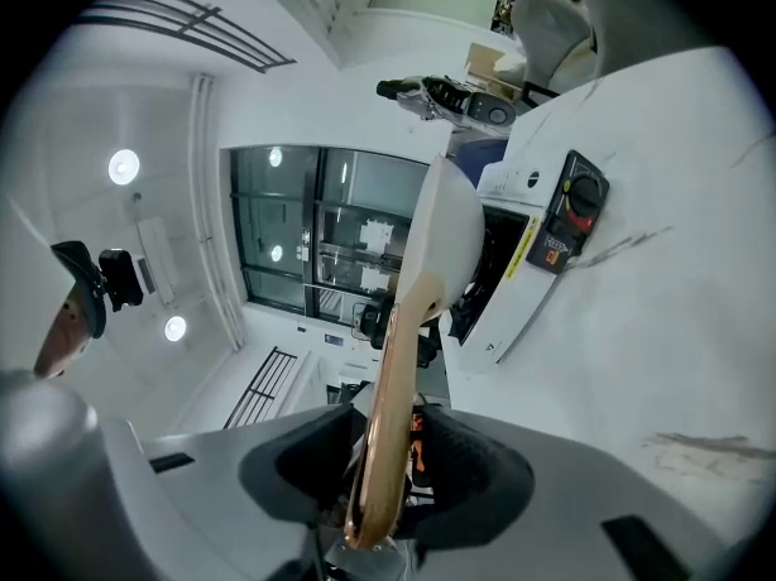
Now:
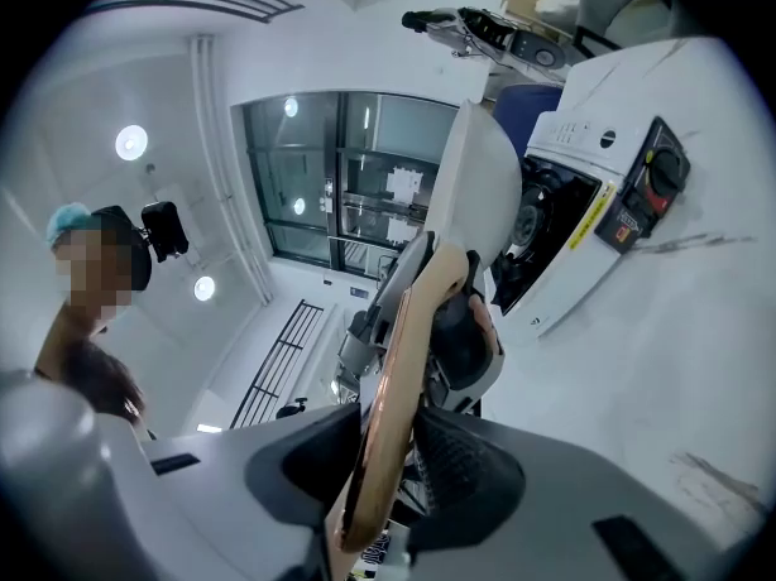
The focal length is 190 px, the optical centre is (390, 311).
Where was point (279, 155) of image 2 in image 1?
[261, 203]
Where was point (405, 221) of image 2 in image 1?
[377, 270]
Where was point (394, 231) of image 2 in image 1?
[368, 280]
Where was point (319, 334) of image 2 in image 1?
[291, 383]
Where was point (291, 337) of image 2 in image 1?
[262, 386]
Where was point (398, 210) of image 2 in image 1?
[371, 259]
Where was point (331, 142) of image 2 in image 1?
[310, 194]
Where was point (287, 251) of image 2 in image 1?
[262, 297]
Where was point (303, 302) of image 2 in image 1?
[276, 349]
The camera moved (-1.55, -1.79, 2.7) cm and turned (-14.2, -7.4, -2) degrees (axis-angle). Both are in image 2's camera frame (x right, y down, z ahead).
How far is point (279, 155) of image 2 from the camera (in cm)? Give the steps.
Match in image 1: (261, 203)
Lens distortion: too large to triangulate
Depth by eye ≈ 257.5 cm
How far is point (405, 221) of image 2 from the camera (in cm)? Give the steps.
Match in image 1: (377, 270)
Lens distortion: small
With the camera's turn undone = (377, 270) rotated by (14.2, 7.4, 2) degrees = (404, 217)
Disparity in y = 217 - 221 = -4 px, too small to triangulate
Depth by eye ≈ 318.4 cm
